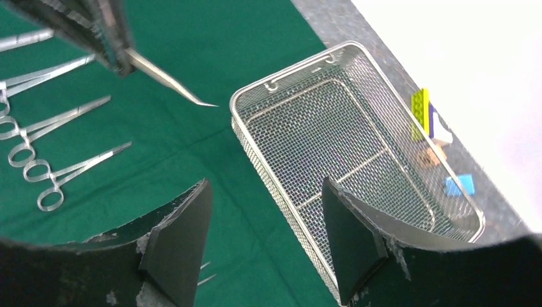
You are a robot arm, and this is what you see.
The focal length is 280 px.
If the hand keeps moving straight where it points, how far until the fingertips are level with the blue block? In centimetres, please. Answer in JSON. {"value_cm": 15.8}
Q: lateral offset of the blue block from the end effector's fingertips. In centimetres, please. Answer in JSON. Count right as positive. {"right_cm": 30.5}
